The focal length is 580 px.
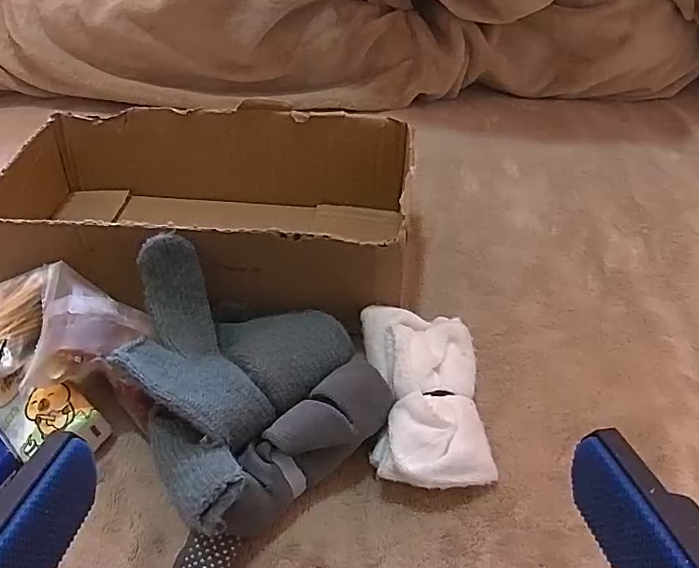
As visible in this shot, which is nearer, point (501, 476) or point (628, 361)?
point (501, 476)

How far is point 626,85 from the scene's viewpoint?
0.530m

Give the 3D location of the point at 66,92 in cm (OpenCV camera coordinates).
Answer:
(-30.1, -20.4, 53.8)

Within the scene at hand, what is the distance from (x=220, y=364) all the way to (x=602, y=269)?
240mm

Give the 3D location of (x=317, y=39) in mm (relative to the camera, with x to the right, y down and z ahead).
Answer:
(-28, -221, 488)

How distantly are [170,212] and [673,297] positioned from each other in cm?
33.7

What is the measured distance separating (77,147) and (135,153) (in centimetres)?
4.8

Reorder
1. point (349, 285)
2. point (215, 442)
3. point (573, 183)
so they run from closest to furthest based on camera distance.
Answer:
point (215, 442)
point (349, 285)
point (573, 183)

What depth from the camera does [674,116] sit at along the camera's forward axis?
51.8cm

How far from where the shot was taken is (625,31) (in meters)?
0.481

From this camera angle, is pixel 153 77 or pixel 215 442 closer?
pixel 215 442

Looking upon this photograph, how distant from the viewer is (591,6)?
1.538 ft

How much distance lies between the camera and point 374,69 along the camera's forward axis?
0.507 meters

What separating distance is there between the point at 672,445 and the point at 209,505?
0.708ft

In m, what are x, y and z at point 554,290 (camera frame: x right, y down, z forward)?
(0.122, 0.004, 0.328)

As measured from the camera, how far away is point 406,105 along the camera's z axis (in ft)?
1.678

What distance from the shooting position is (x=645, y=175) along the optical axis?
0.425m

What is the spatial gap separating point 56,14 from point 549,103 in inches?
20.34

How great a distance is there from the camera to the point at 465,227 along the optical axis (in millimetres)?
373

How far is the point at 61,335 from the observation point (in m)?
0.242

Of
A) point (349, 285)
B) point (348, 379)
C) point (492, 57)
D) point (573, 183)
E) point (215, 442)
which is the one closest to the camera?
point (215, 442)

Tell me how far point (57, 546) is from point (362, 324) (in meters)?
0.203

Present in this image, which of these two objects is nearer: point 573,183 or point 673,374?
point 673,374
